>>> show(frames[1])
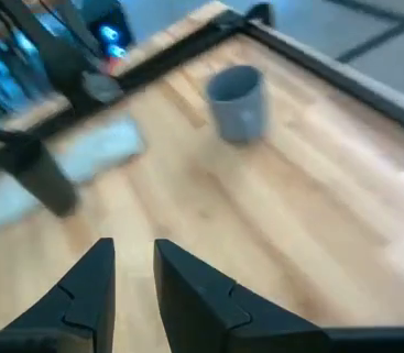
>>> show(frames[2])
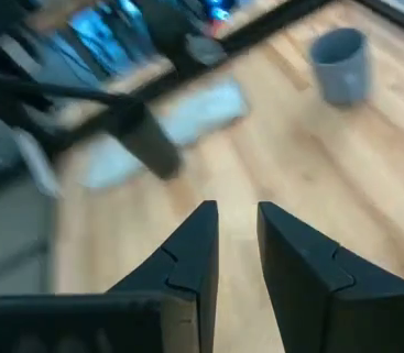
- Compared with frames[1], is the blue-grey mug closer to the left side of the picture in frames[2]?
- No.
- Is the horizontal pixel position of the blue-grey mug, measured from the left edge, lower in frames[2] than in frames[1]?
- No.
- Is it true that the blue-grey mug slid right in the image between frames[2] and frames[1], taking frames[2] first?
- No.
